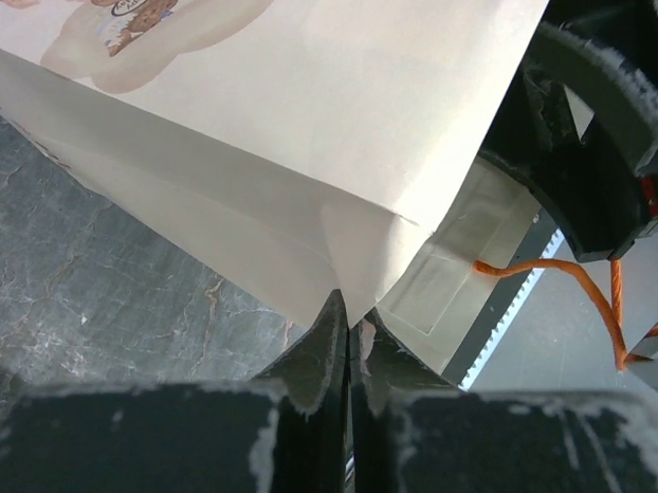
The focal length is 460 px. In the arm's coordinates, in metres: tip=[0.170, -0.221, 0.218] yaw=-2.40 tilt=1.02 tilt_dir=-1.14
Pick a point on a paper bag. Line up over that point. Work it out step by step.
Paper bag: pixel (268, 111)
Spot straight below the gripper: (226, 282)
Error right in the image ≈ -0.038 m (measured parallel to the ground, though from here the point appears right of the landing spot)
Error up in the image ≈ 0.044 m
Image right, in the arm's axes = (cos(yaw), sin(yaw)) = (cos(-2.40), sin(-2.40)) = (-0.737, -0.675)
Image up, in the arm's axes = (-sin(yaw), cos(yaw)) = (0.675, -0.737)
Move = error right × image right + error up × image up = -0.038 × (-0.737, -0.675) + 0.044 × (0.675, -0.737) = (0.058, -0.007) m
Target = tip + move = (0.170, -0.221) + (0.058, -0.007) = (0.228, -0.228) m
Length of the move = √(0.058² + (-0.007)²) = 0.058 m
Lined up before the move (within 0.02 m)? 0.058 ≥ 0.02, so no
